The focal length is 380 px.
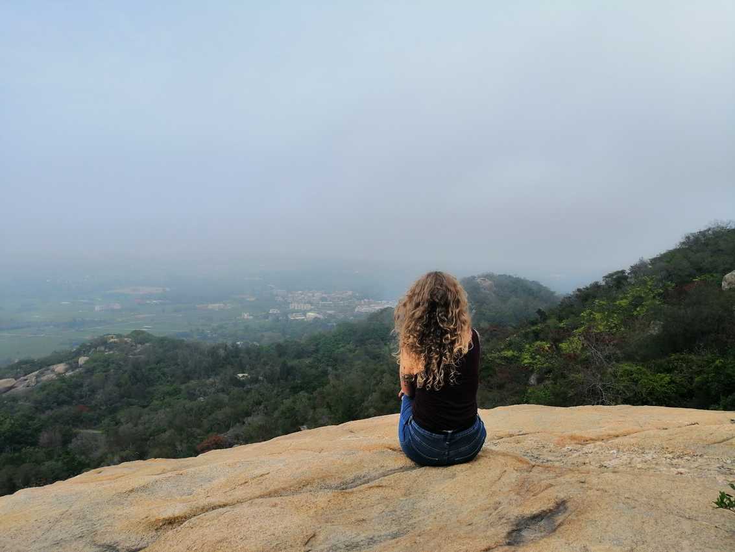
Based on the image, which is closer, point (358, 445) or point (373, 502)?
point (373, 502)

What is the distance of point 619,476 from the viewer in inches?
127

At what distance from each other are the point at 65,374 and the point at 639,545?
50.0 m

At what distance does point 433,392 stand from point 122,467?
630 centimetres

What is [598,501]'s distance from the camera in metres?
2.77

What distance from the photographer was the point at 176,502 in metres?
3.25

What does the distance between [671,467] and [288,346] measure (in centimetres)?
4635

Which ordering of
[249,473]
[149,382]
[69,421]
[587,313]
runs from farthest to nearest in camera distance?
[149,382], [69,421], [587,313], [249,473]

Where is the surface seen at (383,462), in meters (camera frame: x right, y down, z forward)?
(0.16, 1.81, 3.71)

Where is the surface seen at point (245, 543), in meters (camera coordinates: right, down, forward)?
(-0.80, 1.75, 2.51)

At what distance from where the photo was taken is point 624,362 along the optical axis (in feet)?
36.7

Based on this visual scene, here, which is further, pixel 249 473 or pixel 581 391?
pixel 581 391

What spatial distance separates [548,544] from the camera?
87.7 inches

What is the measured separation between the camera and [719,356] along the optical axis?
9234 mm

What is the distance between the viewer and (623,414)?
577 centimetres

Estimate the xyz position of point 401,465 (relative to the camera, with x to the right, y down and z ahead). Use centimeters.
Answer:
(33, 180, 364)

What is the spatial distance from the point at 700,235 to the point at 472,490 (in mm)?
38399

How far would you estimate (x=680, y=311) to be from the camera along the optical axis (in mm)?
12352

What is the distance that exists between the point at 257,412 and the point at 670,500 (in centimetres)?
2703

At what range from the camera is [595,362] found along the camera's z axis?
11.9 metres

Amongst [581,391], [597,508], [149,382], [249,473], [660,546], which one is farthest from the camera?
[149,382]

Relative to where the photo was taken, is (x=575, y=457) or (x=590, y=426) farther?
(x=590, y=426)

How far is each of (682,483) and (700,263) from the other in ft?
79.2
